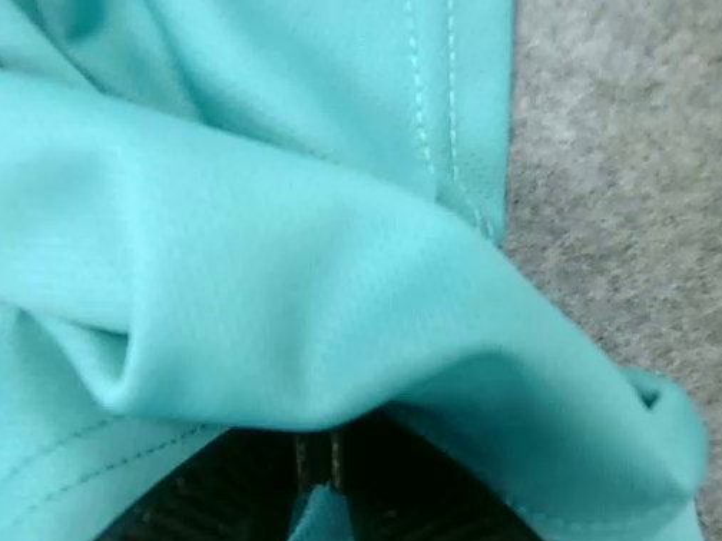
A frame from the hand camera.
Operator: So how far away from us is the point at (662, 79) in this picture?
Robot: I'd estimate 4.1 inches.
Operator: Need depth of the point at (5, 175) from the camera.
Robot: Estimated at 3.7 inches.
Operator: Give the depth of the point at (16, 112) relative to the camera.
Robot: 3.7 inches.
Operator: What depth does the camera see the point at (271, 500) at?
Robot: 3.7 inches, roughly.
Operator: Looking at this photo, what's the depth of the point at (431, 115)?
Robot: Roughly 4.0 inches from the viewpoint.
